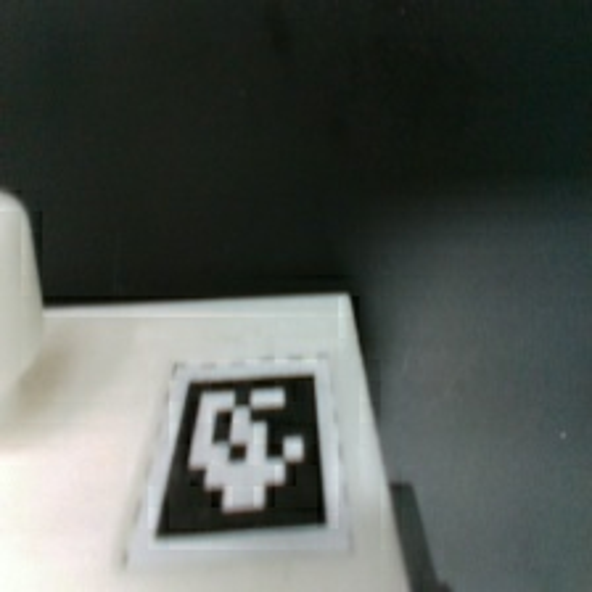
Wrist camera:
Camera distance of pixel (249,191)? 8.3 cm
Estimate the true distance between pixel (249,191) and pixel (173,183). 1.5 cm
does pixel (551,447) sit closer to the lens than pixel (429,64) does no
For this image, determine the depth of pixel (173,183). 8.2 cm
Is it the case that pixel (432,487) lies farther from the camera than pixel (38,51)? yes
How far off is pixel (395,107) from whoever took this picture? 8.0 cm
How much distance lies between pixel (551,447) and pixel (395,107), point to point? 6.2 cm
